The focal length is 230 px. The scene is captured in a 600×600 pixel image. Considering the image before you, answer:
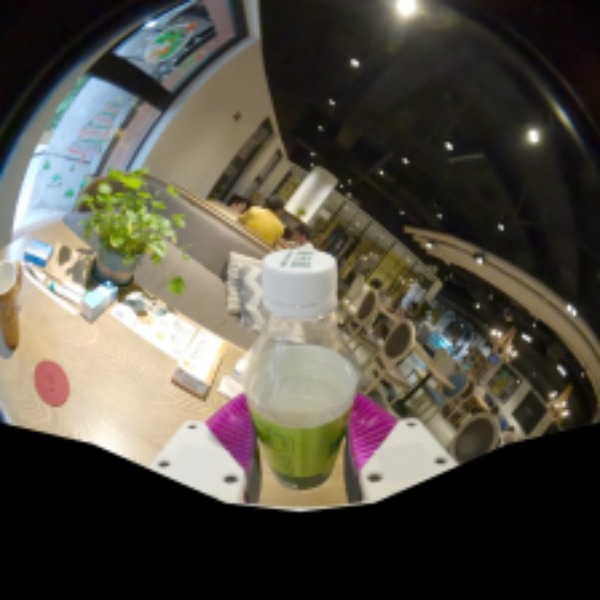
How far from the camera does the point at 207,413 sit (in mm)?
398

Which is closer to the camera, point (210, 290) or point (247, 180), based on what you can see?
point (210, 290)

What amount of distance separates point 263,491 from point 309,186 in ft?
17.240

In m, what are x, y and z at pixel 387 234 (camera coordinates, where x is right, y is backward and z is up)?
(2.160, -5.489, 1.626)

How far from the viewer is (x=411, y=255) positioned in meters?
5.493

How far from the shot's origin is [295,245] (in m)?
2.851

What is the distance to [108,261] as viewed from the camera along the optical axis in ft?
1.320

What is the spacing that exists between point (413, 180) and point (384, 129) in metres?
1.195

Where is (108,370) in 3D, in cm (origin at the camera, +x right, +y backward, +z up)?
(-35.6, -30.0, -13.3)

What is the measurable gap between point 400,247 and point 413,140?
3503 millimetres

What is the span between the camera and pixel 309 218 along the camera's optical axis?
4.954m

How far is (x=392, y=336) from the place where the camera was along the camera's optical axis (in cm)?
249.4

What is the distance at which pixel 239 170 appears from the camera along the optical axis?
3800mm

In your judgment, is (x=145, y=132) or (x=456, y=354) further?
(x=456, y=354)

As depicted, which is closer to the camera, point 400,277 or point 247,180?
point 247,180

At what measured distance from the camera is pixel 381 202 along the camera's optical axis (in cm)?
524.5

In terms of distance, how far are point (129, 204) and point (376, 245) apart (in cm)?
573.3
